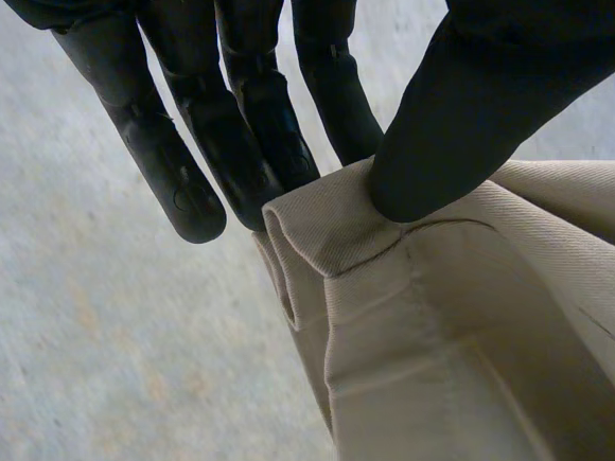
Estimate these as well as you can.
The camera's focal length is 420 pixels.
Find the real distance, not the image one, between the spot at pixel x=372, y=41 and the spot at pixel x=22, y=428. (Unit: mm)
940 millimeters.
How far into the scene is the spot at pixel x=36, y=86, counting from the camera? (Unit: mm)
758 millimeters.
Is the distance from the camera to the spot at pixel x=599, y=145 greater than the distance to the spot at pixel x=194, y=360? (Y/N)
Y.
Please determine whether the spot at pixel x=372, y=41 is closer to the camera than the spot at pixel x=116, y=378. (Y/N)
N.
